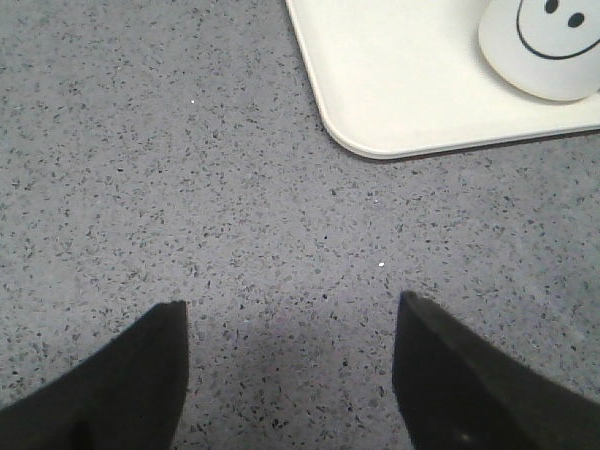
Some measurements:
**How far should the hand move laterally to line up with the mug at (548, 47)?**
0.140 m to the right to line up with the mug at (548, 47).

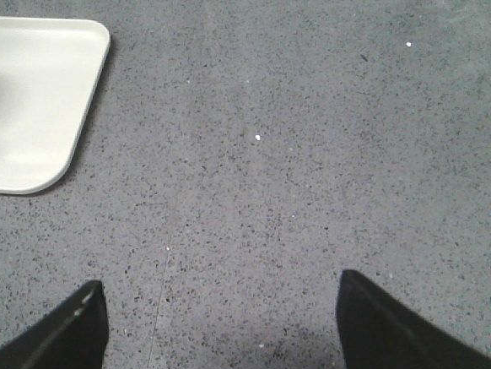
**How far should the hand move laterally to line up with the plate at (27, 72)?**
0.197 m to the left to line up with the plate at (27, 72).

